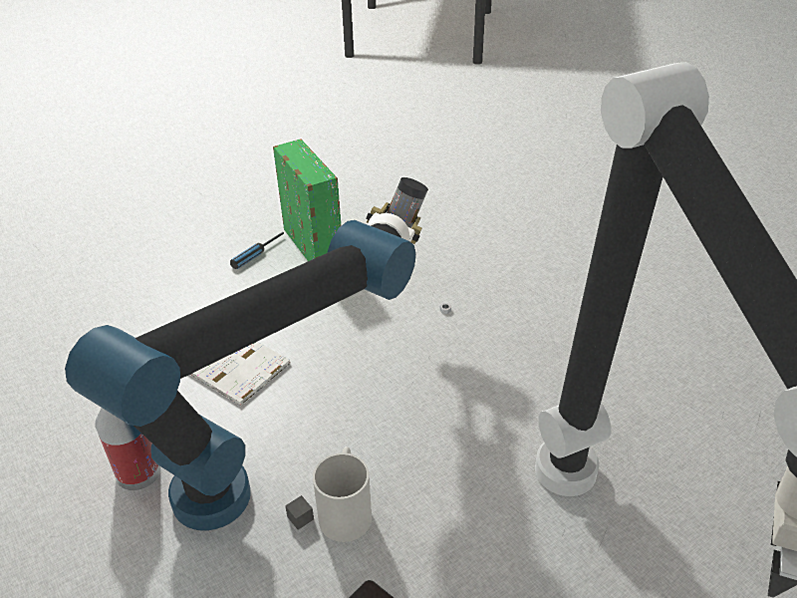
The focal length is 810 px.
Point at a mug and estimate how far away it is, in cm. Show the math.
Pixel: (341, 482)
Edges: (337, 454), (349, 541)
Span in pixels = √((349 − 337)² + (541 − 454)²) = 88 px
Actual span ≈ 12.4 cm
Depth = focal length × actual span / span in pixels = 810 × 12.4 / 88 = 114.1 cm
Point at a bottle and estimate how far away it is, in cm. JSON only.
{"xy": [127, 451], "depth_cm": 117.6}
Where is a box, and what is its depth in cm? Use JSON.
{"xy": [307, 197], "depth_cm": 151.7}
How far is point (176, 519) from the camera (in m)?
1.193
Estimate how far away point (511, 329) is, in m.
1.492
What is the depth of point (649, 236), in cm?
170.1
